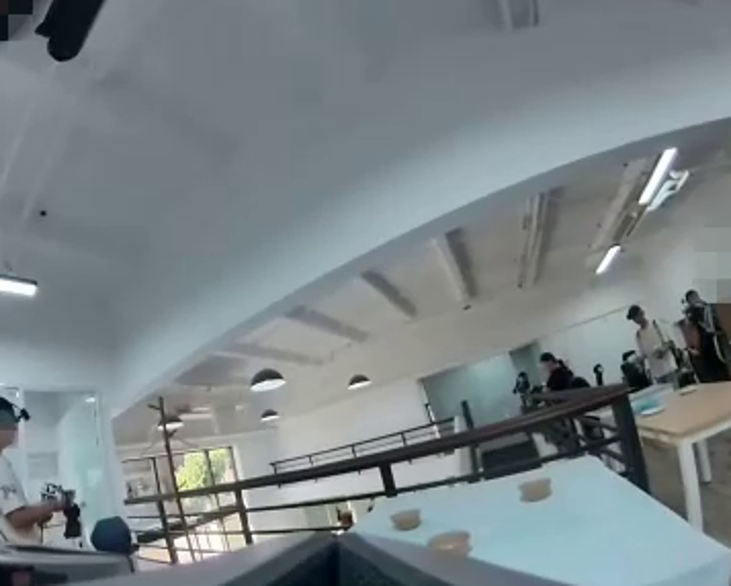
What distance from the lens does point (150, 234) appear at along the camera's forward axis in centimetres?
316.3

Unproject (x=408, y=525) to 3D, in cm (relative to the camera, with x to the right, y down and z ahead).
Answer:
(16.5, 76.8, 85.2)

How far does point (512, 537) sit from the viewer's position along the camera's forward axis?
593 mm

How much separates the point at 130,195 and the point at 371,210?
8.217 feet

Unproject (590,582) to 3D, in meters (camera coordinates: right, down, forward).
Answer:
(0.406, 0.447, 0.316)

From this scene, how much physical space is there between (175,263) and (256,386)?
198.1cm

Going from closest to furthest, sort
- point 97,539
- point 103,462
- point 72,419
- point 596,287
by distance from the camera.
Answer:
point 97,539 < point 103,462 < point 72,419 < point 596,287

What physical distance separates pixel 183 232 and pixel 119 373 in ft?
6.30

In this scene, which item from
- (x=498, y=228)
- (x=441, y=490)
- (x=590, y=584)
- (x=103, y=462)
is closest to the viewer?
(x=590, y=584)

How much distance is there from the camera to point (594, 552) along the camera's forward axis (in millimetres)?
405

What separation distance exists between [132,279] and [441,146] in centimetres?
371.0

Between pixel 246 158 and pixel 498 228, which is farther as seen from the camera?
pixel 498 228

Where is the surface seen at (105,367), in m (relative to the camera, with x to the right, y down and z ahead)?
(-3.302, 0.766, 3.096)

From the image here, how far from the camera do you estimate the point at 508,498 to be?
88.8cm

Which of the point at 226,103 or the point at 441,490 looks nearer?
the point at 441,490

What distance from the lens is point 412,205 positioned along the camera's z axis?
1.91 metres

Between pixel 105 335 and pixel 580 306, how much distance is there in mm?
8144

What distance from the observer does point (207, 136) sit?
2596 millimetres

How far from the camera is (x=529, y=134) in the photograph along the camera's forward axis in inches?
68.70

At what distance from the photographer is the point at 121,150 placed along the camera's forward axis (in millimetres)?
2318

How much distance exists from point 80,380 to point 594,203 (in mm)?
7615

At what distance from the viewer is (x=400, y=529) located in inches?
33.85

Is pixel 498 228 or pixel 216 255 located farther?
pixel 498 228
